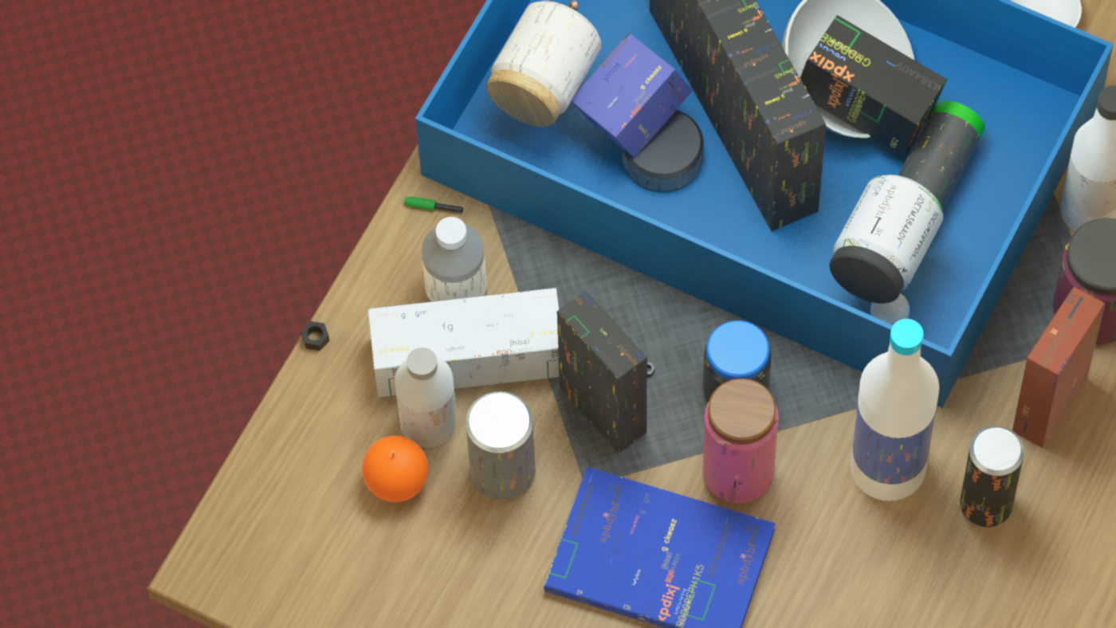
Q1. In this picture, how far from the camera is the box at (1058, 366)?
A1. 3.76m

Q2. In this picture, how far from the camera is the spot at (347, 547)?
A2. 3.87m

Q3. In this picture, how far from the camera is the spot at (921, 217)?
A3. 3.89m

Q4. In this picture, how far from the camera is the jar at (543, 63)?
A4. 3.95m

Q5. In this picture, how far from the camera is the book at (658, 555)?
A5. 3.84m

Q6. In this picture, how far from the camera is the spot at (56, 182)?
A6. 4.88m

